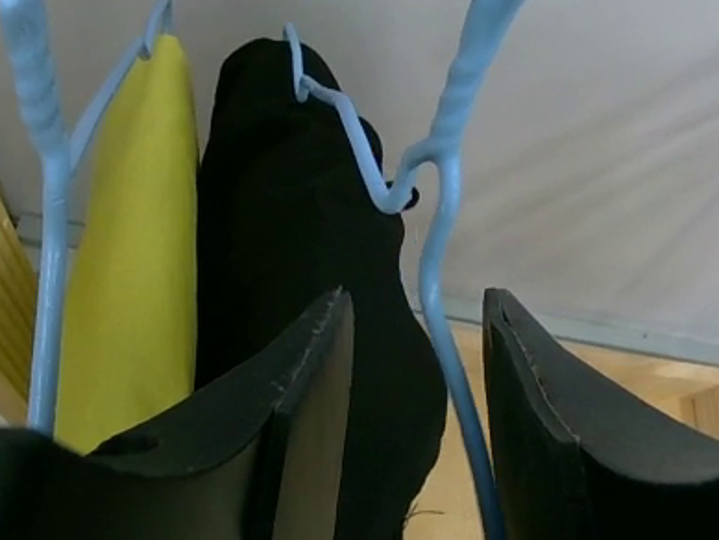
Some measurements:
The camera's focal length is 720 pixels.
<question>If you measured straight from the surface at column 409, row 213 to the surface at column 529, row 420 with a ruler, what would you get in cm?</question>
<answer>51</answer>
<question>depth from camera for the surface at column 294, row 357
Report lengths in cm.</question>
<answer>11</answer>
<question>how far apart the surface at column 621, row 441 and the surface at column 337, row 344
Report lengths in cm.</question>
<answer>6</answer>
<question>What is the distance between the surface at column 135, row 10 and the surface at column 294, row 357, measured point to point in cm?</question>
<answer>38</answer>
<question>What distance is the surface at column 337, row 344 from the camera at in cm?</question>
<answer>12</answer>
